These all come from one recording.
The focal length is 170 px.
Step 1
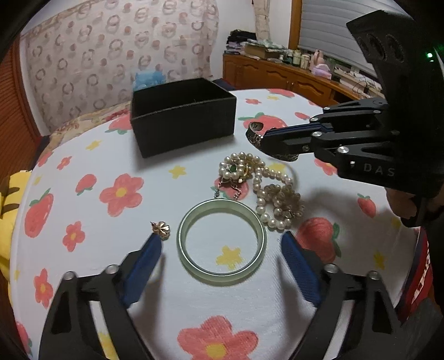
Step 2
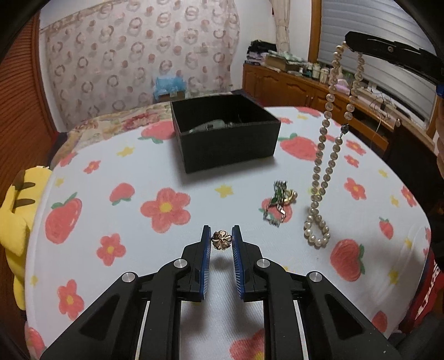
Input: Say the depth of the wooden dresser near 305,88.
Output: 1197 millimetres
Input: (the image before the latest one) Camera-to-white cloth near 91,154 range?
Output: 204 millimetres
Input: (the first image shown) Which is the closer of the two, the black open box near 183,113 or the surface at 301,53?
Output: the black open box near 183,113
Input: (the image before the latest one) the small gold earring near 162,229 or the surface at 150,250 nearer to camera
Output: the surface at 150,250
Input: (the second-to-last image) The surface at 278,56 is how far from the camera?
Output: 1283 millimetres
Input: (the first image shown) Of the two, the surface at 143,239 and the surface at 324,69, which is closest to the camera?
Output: the surface at 143,239
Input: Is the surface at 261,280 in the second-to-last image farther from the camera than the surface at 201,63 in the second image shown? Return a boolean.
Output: false
